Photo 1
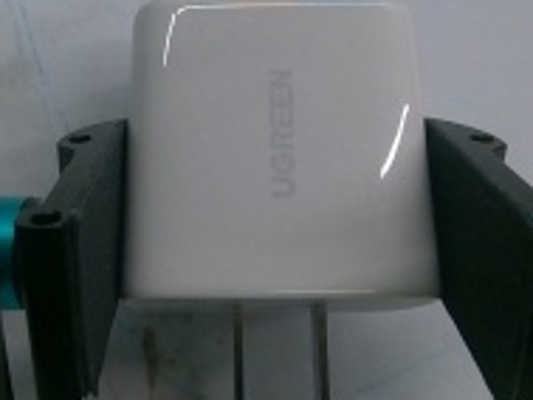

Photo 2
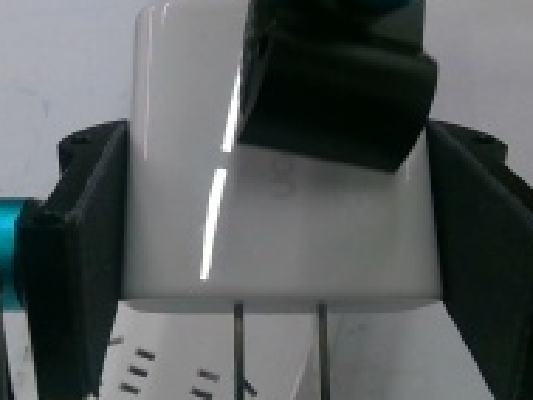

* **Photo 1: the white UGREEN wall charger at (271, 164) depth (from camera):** 8 cm
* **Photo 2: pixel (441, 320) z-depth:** 23 cm
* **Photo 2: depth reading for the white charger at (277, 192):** 9 cm
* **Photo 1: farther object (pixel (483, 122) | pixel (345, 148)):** Pixel (483, 122)
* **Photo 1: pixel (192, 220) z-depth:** 8 cm
